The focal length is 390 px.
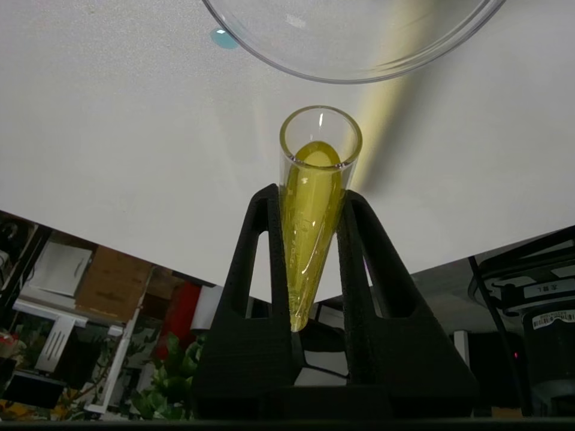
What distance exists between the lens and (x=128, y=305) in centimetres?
227.4

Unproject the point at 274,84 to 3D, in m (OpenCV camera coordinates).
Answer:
(-0.007, -0.066, 0.193)

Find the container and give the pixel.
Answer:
[286,41]

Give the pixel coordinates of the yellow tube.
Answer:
(314, 204)

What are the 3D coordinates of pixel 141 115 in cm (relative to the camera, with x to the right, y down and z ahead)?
(-8.8, -6.0, 22.9)

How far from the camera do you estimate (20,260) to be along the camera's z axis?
1929 millimetres

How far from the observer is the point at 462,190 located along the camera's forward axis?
241 millimetres

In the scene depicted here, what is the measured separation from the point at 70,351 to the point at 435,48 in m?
3.17

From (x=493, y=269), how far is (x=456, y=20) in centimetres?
28.0

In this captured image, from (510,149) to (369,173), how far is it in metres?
0.08

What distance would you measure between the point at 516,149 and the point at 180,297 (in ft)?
9.61

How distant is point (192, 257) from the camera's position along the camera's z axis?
0.42m

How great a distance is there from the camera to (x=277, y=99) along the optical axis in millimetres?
201

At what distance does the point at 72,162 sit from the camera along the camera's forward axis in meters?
0.29

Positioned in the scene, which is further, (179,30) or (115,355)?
(115,355)

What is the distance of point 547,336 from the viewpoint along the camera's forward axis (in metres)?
0.32

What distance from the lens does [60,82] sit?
216 millimetres

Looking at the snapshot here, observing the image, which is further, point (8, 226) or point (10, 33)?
point (8, 226)

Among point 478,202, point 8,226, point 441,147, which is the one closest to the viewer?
point 441,147
